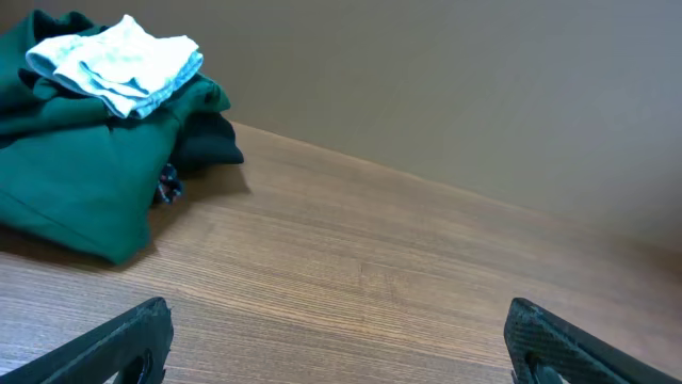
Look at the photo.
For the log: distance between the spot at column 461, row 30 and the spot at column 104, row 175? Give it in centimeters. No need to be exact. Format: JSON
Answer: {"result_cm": 51}
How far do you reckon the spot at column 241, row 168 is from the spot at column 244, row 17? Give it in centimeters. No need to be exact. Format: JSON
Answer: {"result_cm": 23}
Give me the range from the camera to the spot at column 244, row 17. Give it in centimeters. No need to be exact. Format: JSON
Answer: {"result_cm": 52}
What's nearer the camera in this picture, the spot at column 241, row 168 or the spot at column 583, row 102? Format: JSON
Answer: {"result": "spot at column 241, row 168"}
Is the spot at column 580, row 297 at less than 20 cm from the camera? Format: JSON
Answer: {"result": false}
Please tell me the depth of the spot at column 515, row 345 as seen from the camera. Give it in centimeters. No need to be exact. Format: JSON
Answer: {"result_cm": 9}
